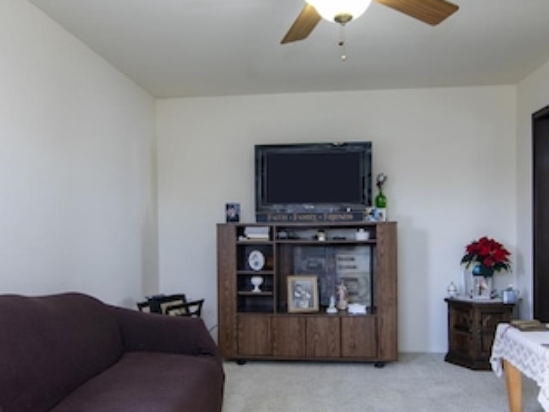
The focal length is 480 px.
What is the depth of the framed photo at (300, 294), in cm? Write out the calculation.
Edge pixels: (302, 274), (302, 313)
True span: about 35.1 cm
Span in pixels = 313 - 274 = 39 px
Distance from the camera = focal length * true span / span in pixels = 480 * 35.1 / 39 = 432.0 cm
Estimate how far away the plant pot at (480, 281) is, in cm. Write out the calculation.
Edge pixels: (479, 262), (480, 299)
True span: about 32.2 cm
Span in pixels = sqrt((480 - 479)^2 + (299 - 262)^2) = 37 px
Distance from the camera = focal length * true span / span in pixels = 480 * 32.2 / 37 = 417.7 cm
